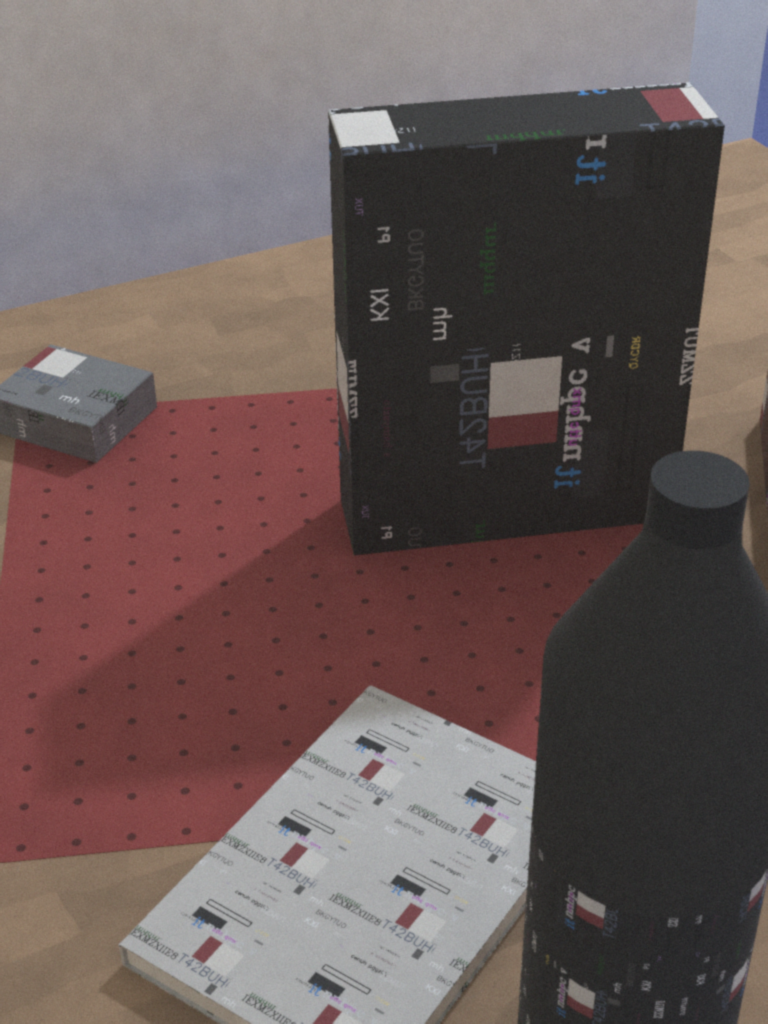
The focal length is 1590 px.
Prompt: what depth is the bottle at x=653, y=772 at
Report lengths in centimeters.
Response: 50.7 cm

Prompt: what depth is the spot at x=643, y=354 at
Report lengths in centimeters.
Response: 89.9 cm

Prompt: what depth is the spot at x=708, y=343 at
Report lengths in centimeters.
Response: 114.3 cm

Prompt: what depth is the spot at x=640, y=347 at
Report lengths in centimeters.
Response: 89.5 cm

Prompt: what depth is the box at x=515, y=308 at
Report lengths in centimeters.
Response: 86.6 cm

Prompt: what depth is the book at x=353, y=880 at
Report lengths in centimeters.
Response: 73.9 cm

